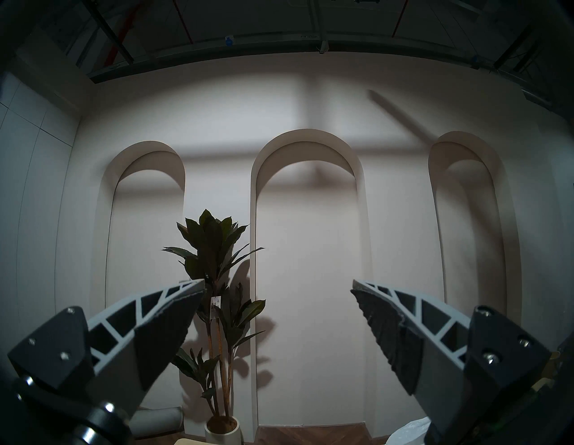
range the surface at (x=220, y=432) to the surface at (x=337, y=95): 2.5 m
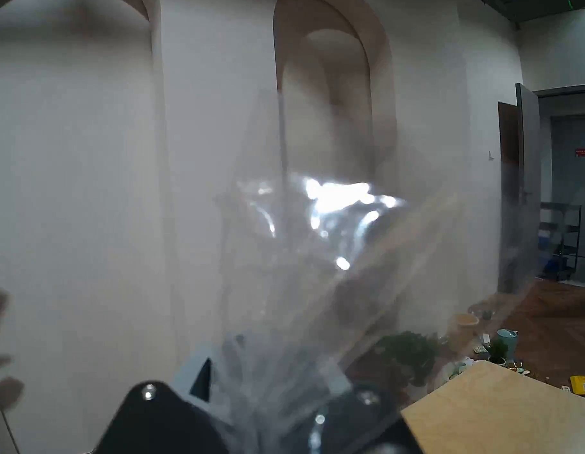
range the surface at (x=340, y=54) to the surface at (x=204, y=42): 0.9 m
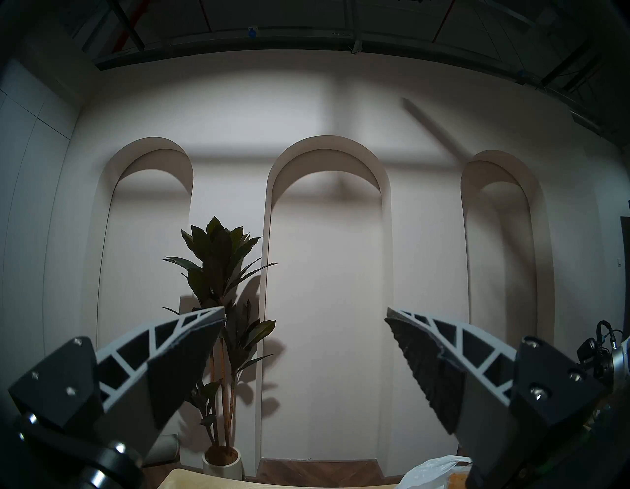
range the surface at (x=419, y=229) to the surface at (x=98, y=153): 2.4 m
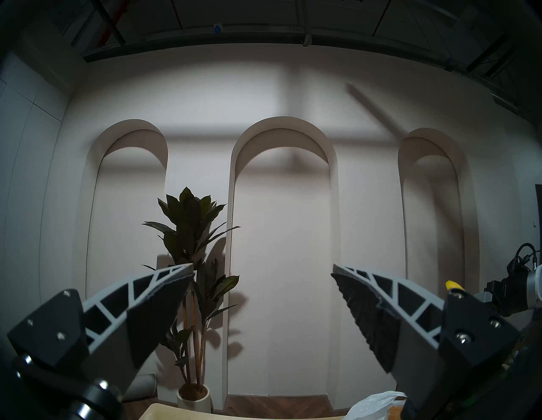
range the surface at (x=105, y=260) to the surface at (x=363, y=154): 2.3 m
